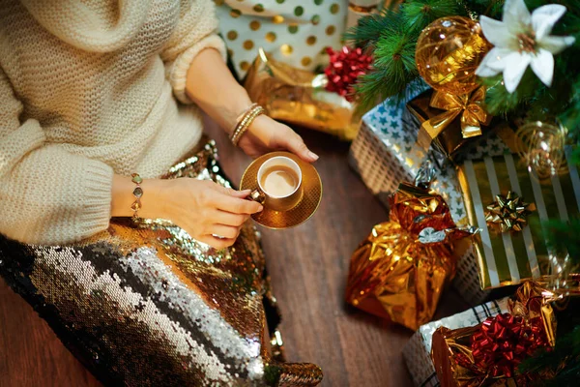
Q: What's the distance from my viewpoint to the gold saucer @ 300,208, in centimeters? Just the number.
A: 117
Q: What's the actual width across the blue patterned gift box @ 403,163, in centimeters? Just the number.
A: 23
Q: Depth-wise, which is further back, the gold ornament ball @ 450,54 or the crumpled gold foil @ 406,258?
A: crumpled gold foil
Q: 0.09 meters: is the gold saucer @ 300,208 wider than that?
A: yep
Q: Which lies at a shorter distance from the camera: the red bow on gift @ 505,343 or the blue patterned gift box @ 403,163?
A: red bow on gift
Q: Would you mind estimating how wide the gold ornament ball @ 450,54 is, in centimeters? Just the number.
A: 10
